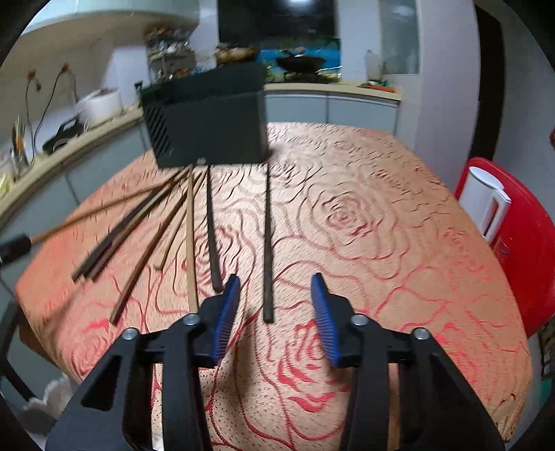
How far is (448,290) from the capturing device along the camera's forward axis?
0.428ft

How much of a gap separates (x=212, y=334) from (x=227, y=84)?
1.119ft

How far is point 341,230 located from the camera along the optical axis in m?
0.197

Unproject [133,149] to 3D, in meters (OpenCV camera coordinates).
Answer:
(-0.630, -0.346, 0.746)

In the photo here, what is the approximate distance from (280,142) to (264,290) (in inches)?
13.29

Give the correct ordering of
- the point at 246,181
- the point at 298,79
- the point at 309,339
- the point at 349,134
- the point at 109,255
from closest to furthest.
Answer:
the point at 309,339, the point at 109,255, the point at 246,181, the point at 349,134, the point at 298,79

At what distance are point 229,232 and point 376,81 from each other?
60.60 inches

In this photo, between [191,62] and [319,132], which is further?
[191,62]

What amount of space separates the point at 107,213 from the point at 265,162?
10.36 inches

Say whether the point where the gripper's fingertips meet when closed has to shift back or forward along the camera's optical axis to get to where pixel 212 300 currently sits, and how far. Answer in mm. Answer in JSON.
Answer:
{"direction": "back", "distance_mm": 36}

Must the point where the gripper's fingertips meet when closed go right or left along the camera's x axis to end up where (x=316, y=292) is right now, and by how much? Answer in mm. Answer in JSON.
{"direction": "right", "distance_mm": 21}

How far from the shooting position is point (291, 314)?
0.135 m

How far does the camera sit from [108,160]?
62.7 cm

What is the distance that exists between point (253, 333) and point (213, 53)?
6.268ft

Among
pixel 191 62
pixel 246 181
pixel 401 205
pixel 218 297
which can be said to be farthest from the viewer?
pixel 191 62

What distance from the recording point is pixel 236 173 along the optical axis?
302 mm

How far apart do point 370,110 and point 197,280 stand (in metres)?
1.124

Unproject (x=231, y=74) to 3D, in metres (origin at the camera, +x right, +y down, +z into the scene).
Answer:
(-0.069, -0.239, 0.266)

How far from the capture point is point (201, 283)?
0.157 meters

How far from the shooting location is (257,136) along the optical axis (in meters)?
0.297

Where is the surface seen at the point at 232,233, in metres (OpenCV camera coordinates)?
(-0.041, 0.006, 0.201)

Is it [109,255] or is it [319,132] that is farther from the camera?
[319,132]

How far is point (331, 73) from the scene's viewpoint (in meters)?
1.225

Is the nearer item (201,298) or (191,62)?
(201,298)

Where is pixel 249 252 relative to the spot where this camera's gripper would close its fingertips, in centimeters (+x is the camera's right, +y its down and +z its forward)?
(-2.3, -1.5, 5.3)

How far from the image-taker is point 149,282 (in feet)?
0.516

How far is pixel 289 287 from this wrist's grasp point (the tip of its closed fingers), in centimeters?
2.6
